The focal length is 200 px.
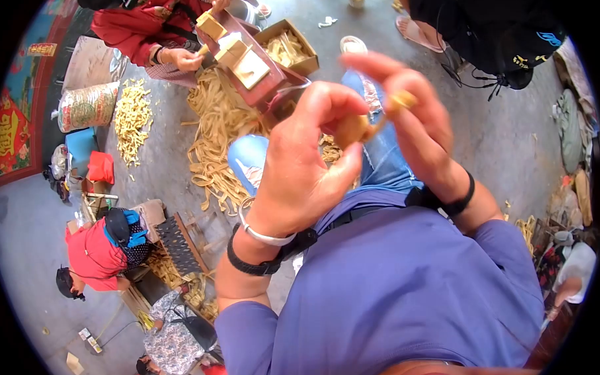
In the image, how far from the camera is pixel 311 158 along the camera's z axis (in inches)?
5.25

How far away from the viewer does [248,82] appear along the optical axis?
0.44m

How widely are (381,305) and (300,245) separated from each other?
0.419ft

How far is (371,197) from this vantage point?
39.4cm

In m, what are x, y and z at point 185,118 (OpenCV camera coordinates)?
(-0.693, -0.418, 1.041)

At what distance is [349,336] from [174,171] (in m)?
1.35

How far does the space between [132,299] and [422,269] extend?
227.0cm

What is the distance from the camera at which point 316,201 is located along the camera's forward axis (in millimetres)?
144

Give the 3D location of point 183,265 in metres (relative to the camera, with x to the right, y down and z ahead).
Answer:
(-0.618, 0.419, 0.896)

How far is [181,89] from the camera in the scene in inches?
38.42

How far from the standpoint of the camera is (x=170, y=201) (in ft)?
3.99

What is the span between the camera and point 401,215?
0.843ft

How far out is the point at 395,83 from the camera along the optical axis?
0.412 feet

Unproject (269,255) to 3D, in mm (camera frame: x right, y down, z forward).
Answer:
(-33, 74, 210)

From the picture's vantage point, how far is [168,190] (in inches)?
47.35

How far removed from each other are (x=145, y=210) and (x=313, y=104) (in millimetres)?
1332

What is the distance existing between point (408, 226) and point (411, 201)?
2.26 inches
